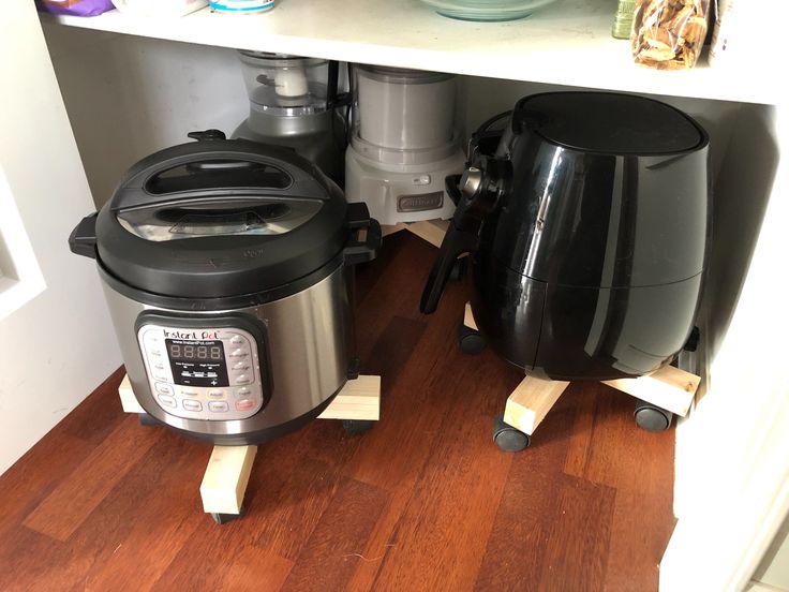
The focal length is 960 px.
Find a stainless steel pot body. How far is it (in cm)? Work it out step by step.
Pixel: (288, 354)
Opposite edges: (128, 373), (353, 345)
Apparent size = sqrt((353 - 128)**2 + (373 - 345)**2) = 227 px
Actual size ~ 25.2 cm
Depth = focal length * actual size / apparent size = 960 * 25.2 / 227 = 106.6 cm
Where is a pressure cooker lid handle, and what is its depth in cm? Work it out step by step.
Pixel: (217, 173)
Opposite edges: (122, 179), (313, 168)
Apparent size = sqrt((313 - 122)**2 + (179 - 168)**2) = 191 px
Actual size ~ 20.9 cm
Depth = focal length * actual size / apparent size = 960 * 20.9 / 191 = 105.0 cm
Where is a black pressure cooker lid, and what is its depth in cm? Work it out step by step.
Pixel: (220, 221)
Opposite edges: (95, 232), (346, 208)
Apparent size = sqrt((346 - 95)**2 + (232 - 208)**2) = 252 px
Actual size ~ 26.5 cm
Depth = focal length * actual size / apparent size = 960 * 26.5 / 252 = 101.0 cm
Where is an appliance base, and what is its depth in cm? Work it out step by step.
Pixel: (547, 393)
Opposite edges: (508, 401), (695, 393)
Apparent size = sqrt((695 - 508)**2 + (401 - 393)**2) = 187 px
Actual size ~ 22.5 cm
Depth = focal length * actual size / apparent size = 960 * 22.5 / 187 = 115.5 cm
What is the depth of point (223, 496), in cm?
106.4
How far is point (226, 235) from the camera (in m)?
0.987
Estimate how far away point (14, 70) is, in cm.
105.1
